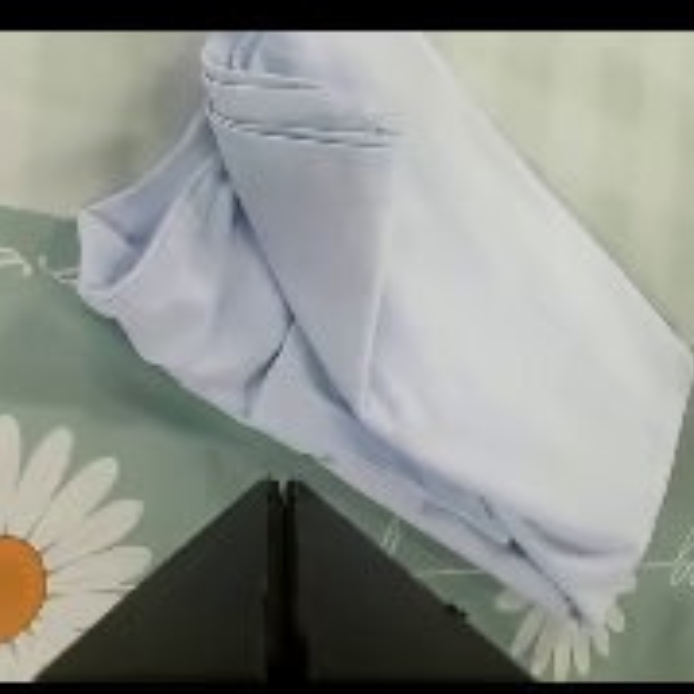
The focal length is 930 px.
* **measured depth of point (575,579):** 48.6 centimeters
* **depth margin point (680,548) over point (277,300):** 18.2 centimeters
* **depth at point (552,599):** 49.2 centimeters
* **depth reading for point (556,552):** 47.7 centimeters
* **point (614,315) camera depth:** 51.3 centimeters
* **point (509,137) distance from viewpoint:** 48.0 centimeters
